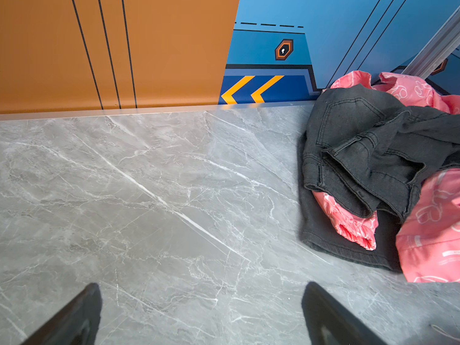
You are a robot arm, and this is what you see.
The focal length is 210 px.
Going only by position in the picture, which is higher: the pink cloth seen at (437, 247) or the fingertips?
The pink cloth seen at (437, 247) is higher in the picture.
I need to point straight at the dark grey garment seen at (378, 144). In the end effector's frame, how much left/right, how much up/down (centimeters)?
It's 31.4 cm to the right and 2.9 cm down.
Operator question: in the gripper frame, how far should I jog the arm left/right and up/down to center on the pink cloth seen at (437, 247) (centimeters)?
The sideways and vertical offset from the gripper's axis to the pink cloth seen at (437, 247) is 33.1 cm to the right and 12.6 cm down.
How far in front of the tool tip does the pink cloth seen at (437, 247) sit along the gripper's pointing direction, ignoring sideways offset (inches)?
Roughly 6.1 in.
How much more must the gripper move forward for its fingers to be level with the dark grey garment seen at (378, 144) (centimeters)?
The dark grey garment seen at (378, 144): 28.9 cm.
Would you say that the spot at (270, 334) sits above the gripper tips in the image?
No.
